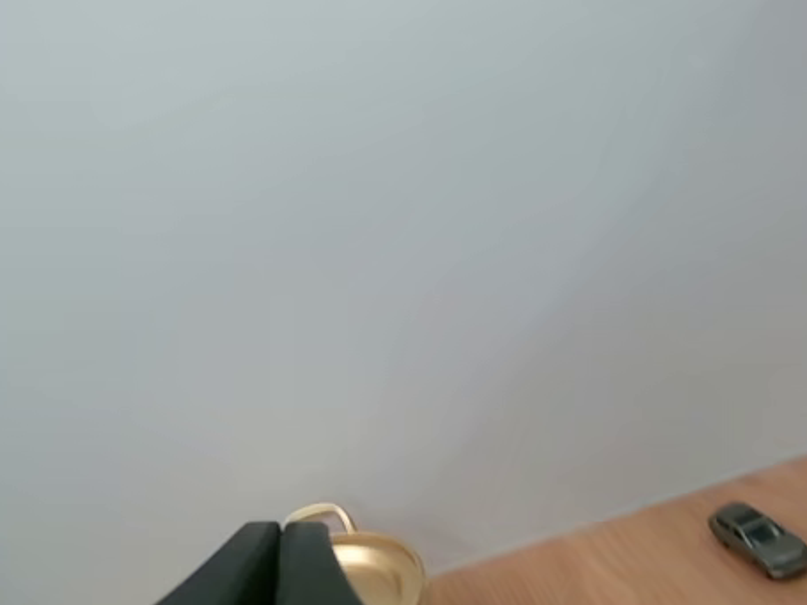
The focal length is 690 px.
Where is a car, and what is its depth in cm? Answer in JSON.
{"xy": [744, 529], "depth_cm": 39.4}
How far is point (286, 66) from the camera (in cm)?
42.9
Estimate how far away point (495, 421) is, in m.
0.485
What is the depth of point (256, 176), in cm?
44.7
